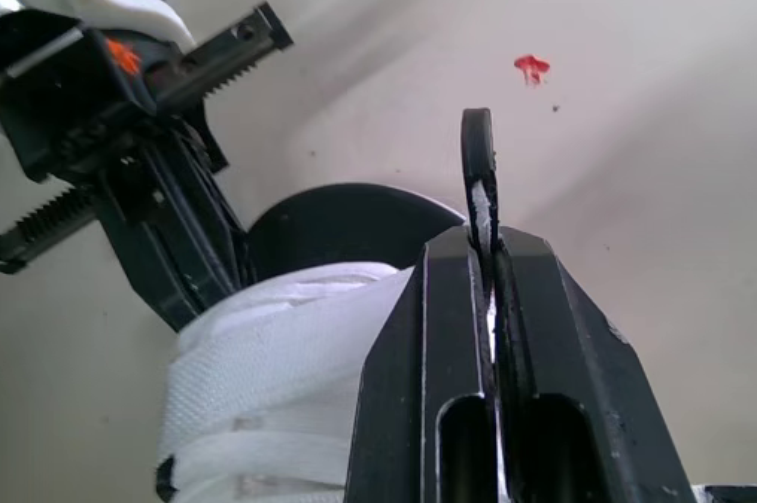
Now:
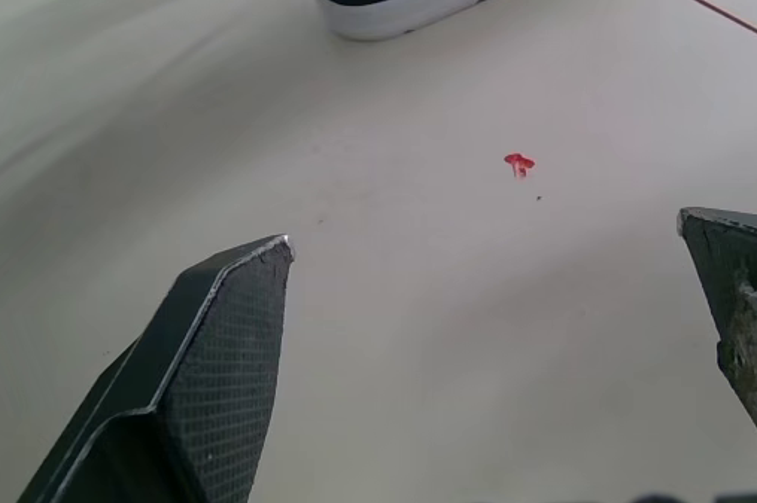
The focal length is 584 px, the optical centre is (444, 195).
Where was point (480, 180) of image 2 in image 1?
[488, 91]
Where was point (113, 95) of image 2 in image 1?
hidden
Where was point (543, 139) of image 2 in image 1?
[560, 32]
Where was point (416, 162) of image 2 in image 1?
[415, 75]
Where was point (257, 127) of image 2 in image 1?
hidden
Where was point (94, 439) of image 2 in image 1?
on the gripper
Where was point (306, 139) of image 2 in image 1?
[295, 59]
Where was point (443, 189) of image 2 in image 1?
[446, 105]
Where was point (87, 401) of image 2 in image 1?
on the gripper
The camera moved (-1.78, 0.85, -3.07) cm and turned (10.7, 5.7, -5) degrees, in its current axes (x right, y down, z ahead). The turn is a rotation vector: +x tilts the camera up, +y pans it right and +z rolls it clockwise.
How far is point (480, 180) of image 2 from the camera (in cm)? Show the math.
In image 1: (488, 91)
Lens distortion: small
Corrected for the turn = (488, 91) rotated by (-10.7, -5.7, 5) degrees = (434, 203)
Parallax in x = 434 - 480 = -46 px
Pixels from centre = 434 - 444 = -10 px
Depth = (focal length * move right - pixels from centre * move ahead) / parallax = (584 * (-1.78) - (-10) * (-3.07)) / (-46) = (-1039.52 - 30.7) / (-46) = -1070.22 / (-46) = 23.3 cm
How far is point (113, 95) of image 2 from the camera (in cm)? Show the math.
In image 1: hidden, so can't triangulate
Depth by eye ~ 32.2 cm
